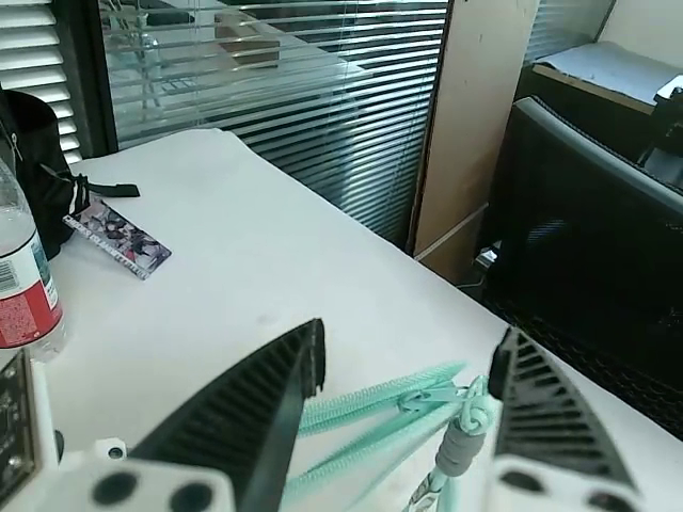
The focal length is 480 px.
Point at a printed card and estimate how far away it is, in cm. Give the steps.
Pixel: (118, 238)
Endpoints: (84, 210), (158, 266)
Apparent span = √((158 − 84)² + (266 − 210)²) = 93 px
Real span ≈ 9.6 cm
Depth = focal length × real span ÷ apparent span = 480 × 9.6 ÷ 93 = 49.5 cm
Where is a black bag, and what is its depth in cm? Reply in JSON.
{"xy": [37, 149], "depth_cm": 44.4}
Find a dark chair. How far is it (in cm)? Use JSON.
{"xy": [598, 245], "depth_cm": 52.2}
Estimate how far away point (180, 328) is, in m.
0.46
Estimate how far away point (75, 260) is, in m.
0.51
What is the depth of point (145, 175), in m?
0.65
